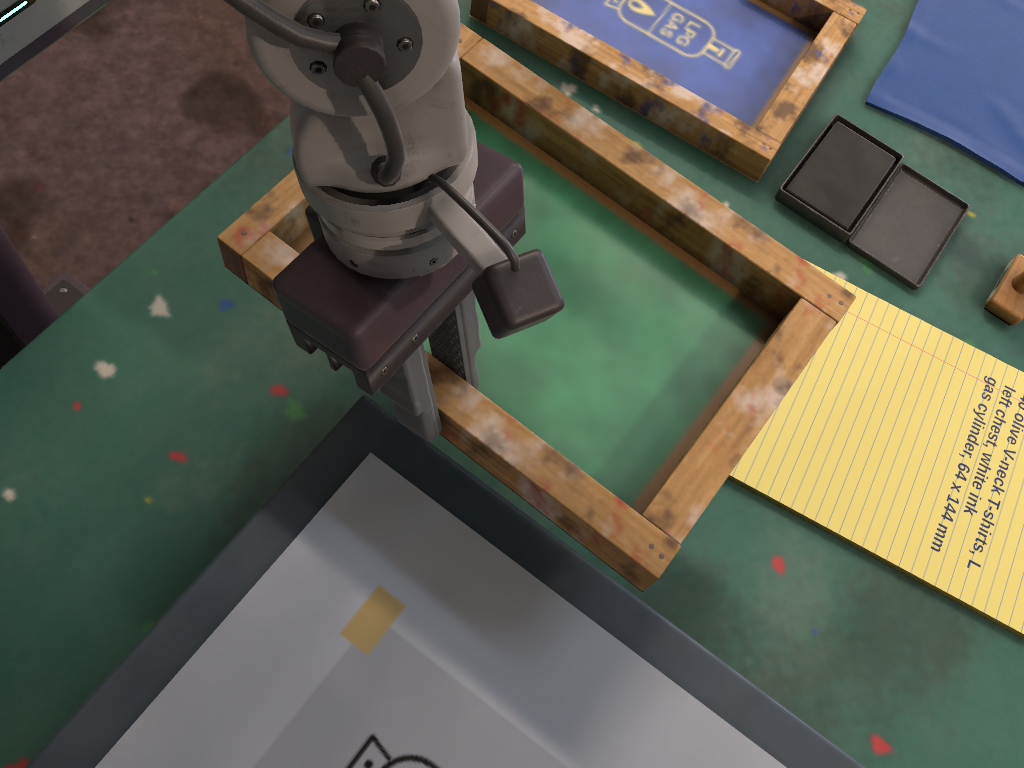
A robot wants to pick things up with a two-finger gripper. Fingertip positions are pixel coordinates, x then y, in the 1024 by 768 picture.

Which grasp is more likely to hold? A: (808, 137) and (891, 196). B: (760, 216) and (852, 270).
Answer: A

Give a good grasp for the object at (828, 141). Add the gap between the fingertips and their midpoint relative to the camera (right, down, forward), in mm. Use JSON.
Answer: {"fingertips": [[794, 159], [875, 223]], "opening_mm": 90, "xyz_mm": [284, -170, 847]}

